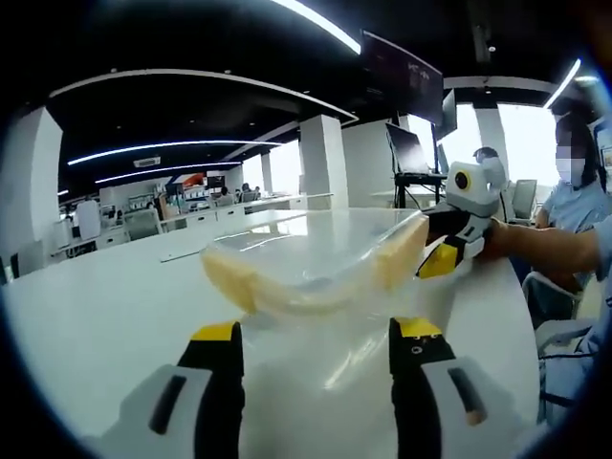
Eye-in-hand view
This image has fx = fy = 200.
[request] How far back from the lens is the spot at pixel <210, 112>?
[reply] approximately 326.4 centimeters
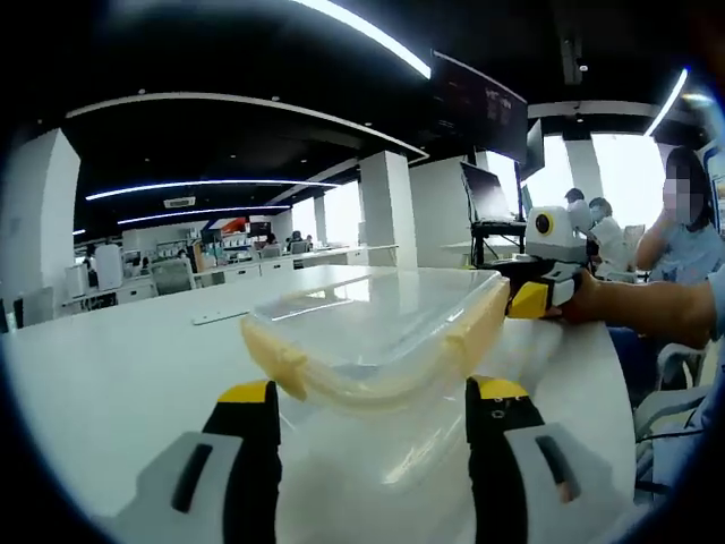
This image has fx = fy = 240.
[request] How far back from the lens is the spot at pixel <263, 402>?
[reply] approximately 7.7 centimeters
